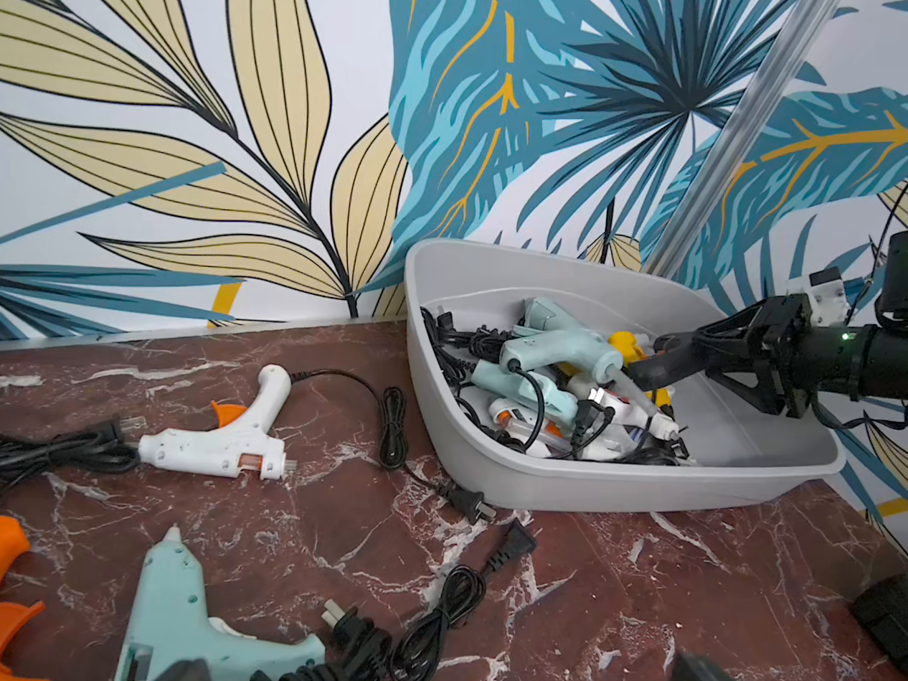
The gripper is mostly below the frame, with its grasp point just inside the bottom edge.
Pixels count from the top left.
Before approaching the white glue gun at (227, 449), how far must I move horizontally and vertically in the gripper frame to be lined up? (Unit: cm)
16.5 centimeters to the left, 11.1 centimeters down
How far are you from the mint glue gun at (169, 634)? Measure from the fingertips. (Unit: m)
0.250 meters
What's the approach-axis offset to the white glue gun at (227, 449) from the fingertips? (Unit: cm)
25.7 centimeters
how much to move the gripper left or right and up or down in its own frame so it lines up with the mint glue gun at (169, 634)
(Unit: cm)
15.5 centimeters to the left, 14.8 centimeters down
